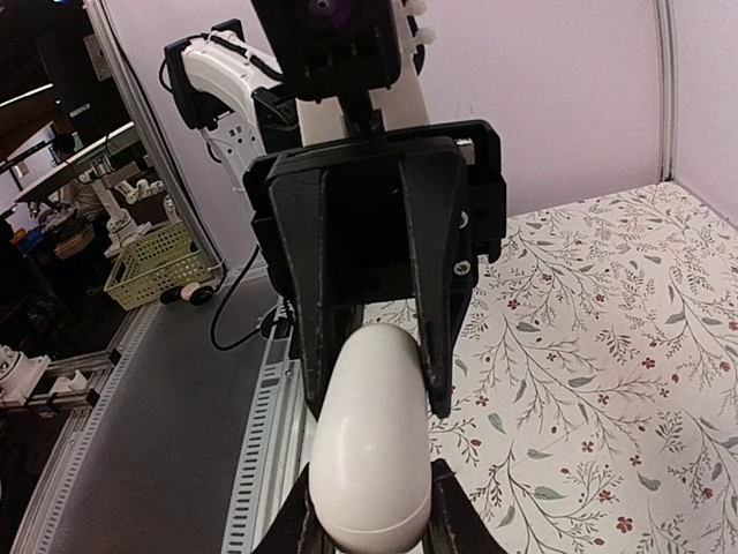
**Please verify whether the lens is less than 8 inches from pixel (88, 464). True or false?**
false

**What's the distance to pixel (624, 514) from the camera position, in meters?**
around 0.263 meters

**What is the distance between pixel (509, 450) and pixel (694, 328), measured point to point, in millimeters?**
around 296 millimeters

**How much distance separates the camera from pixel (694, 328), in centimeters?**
around 38.3 centimeters

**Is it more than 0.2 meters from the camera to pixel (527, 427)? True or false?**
true

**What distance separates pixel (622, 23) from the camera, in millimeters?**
around 533 millimeters

